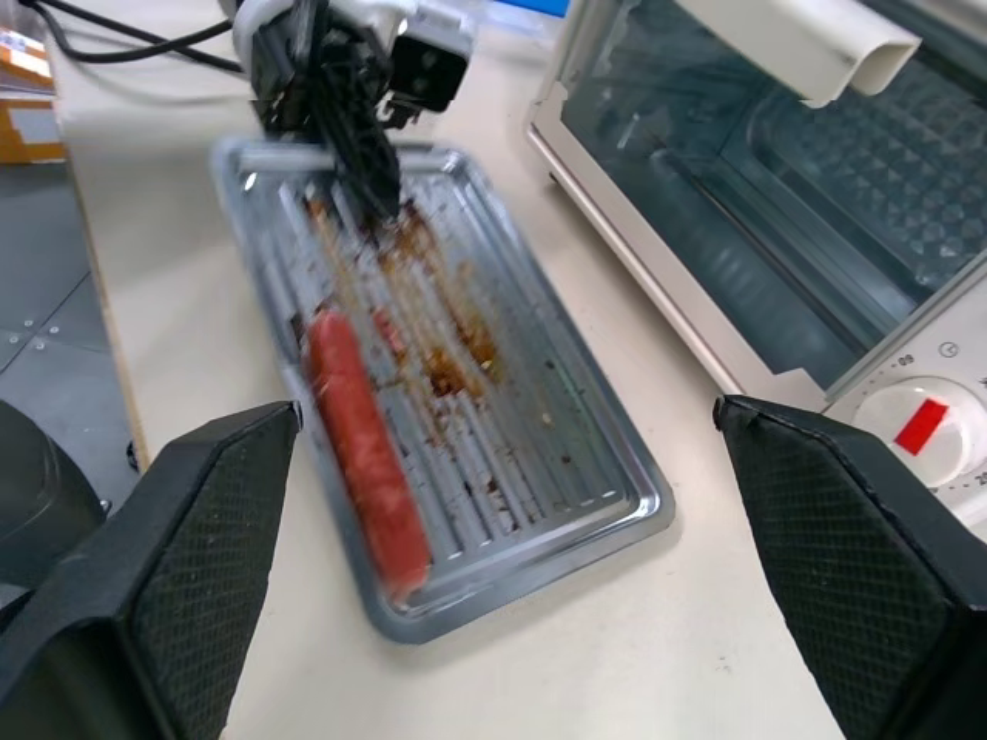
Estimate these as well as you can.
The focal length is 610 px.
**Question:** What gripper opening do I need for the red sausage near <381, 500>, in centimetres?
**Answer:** approx. 1.9 centimetres

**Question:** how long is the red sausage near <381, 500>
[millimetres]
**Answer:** approx. 114 millimetres

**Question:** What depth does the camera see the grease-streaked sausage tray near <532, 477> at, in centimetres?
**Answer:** approx. 26.8 centimetres

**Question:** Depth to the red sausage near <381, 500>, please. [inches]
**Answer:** approx. 8.4 inches

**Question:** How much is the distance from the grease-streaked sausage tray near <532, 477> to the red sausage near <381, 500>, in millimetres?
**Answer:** approx. 78 millimetres

